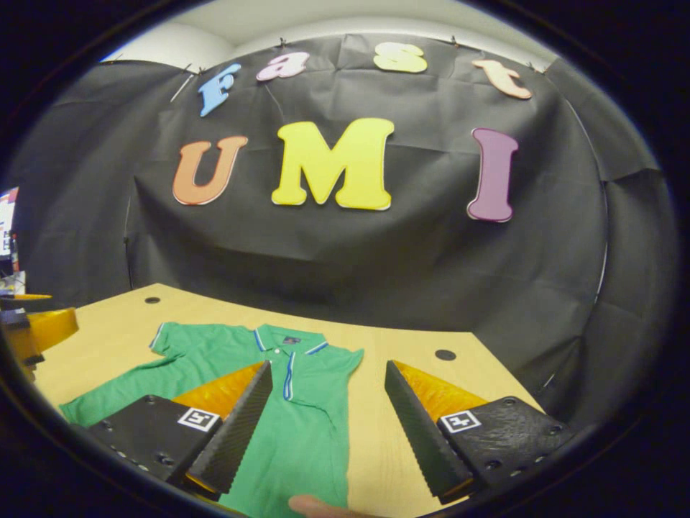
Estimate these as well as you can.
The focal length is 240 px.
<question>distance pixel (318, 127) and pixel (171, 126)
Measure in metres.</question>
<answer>Close to 0.720 m.</answer>
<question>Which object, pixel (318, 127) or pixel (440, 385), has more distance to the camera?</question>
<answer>I'd go with pixel (318, 127).</answer>
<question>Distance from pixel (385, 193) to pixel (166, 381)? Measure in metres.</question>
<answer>Looks like 0.661 m.</answer>
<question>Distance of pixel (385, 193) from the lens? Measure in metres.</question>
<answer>The depth is 0.560 m.</answer>
